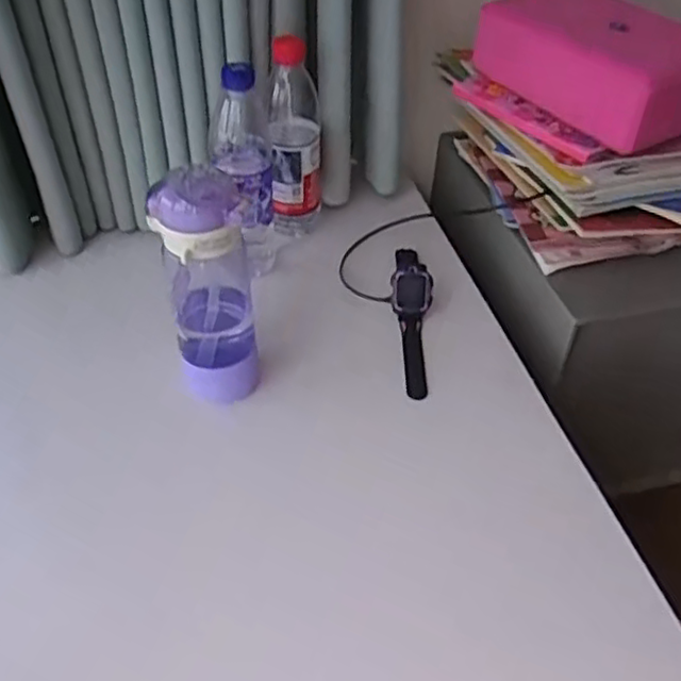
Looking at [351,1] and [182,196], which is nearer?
[182,196]

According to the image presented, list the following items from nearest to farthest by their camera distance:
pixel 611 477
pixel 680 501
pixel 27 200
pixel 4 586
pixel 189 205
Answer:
1. pixel 189 205
2. pixel 27 200
3. pixel 611 477
4. pixel 680 501
5. pixel 4 586

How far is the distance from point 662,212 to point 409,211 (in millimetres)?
289

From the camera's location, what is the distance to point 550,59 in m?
0.709

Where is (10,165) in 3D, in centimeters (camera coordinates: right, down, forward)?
(-34.8, -18.4, 76.6)

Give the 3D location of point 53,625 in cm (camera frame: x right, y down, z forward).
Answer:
(-54.0, 53.6, 136.8)

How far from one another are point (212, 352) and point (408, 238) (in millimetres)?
298

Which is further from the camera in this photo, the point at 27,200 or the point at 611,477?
the point at 611,477

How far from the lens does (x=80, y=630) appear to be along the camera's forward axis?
1.375m

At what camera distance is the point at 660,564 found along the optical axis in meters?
1.156

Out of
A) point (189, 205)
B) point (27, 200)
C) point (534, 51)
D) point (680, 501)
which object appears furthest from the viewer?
point (680, 501)

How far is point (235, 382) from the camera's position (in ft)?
2.165

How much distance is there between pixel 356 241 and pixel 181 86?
25.4 centimetres

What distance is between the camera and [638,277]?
2.527ft

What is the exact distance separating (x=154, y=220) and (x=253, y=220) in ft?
0.673

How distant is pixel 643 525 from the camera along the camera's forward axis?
3.769 ft

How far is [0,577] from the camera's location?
1.362m

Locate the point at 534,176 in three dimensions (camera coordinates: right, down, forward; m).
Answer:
(0.196, -0.166, 0.732)

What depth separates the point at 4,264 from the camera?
81.1 cm

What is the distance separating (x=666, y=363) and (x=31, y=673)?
3.953 feet

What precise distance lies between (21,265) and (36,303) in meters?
0.047

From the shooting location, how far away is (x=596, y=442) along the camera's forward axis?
0.923 metres
